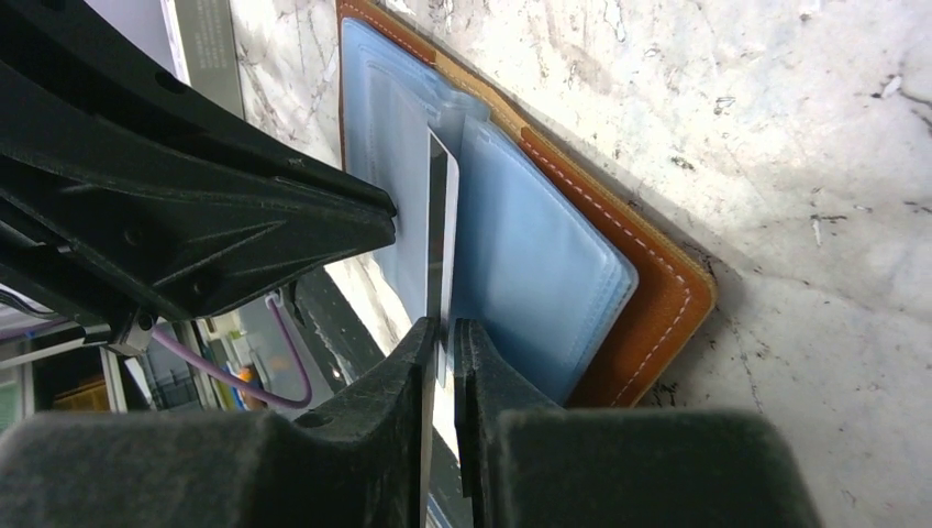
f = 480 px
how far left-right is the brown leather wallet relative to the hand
4.6 centimeters right.

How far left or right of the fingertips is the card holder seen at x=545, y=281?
2.5 centimeters right.

